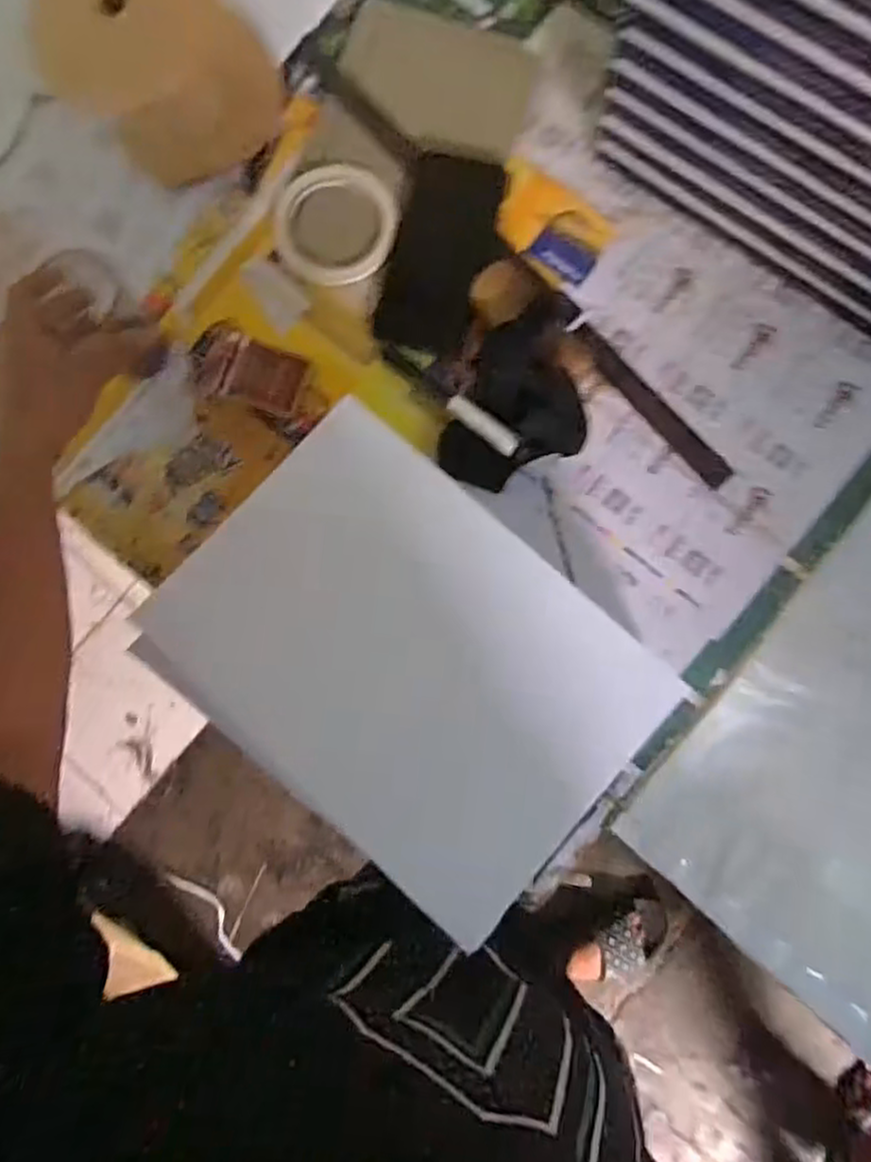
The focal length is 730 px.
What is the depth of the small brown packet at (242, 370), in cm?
58.9
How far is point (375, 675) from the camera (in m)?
0.46
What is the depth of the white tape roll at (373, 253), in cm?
60.2
